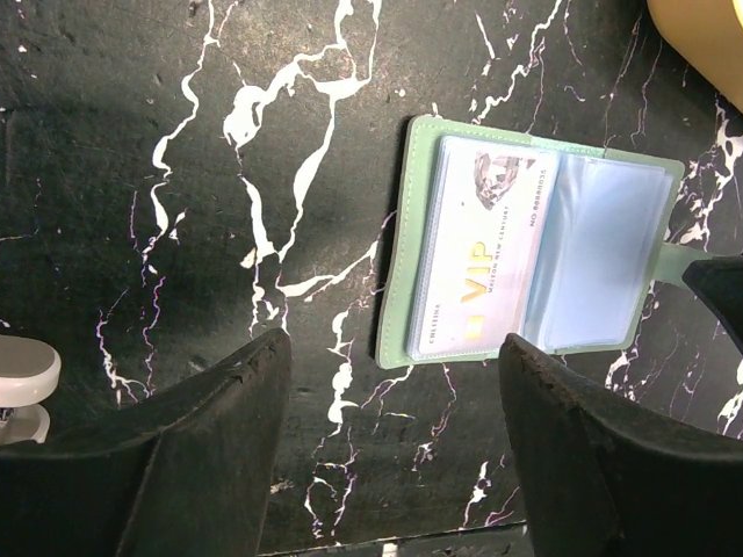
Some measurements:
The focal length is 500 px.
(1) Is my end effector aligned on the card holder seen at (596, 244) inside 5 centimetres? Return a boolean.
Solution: False
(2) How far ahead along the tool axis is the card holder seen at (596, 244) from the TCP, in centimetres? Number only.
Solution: 8.4
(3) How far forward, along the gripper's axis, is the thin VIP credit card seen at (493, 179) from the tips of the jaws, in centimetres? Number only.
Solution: 8.2
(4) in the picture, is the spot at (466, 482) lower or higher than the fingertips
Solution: Lower
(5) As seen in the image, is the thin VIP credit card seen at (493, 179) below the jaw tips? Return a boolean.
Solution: False
